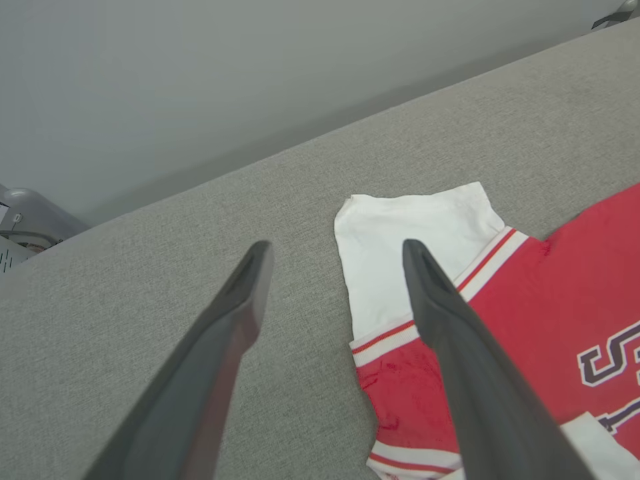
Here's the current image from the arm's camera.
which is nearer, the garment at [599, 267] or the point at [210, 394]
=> the point at [210, 394]
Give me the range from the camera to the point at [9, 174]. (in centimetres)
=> around 44.5 centimetres
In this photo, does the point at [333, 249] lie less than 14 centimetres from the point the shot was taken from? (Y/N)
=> N
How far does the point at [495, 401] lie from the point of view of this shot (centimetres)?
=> around 5.7 centimetres
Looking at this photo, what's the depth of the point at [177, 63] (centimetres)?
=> around 39.5 centimetres
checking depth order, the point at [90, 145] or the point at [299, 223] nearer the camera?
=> the point at [299, 223]
